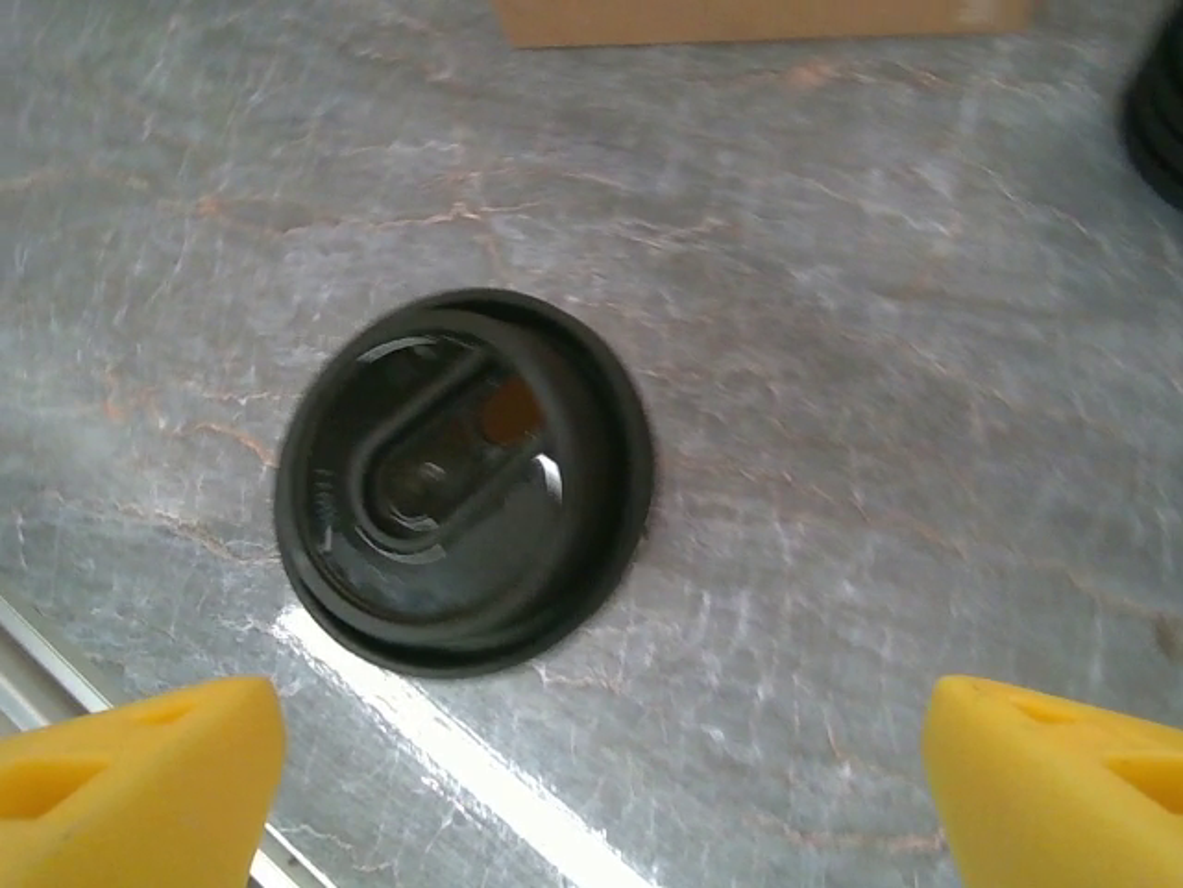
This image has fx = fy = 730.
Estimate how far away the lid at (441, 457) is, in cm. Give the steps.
Actual size ≈ 7.9 cm
Edge pixels: (353, 339), (572, 630)
Size in the image = √((572 - 353)² + (630 - 339)²) = 364 px
Depth = focal length · actual size / size in the image = 730 · 7.9 / 364 = 15.8 cm
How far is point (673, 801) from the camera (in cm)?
24.5
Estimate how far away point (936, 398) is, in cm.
25.4
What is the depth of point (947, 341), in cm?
25.7
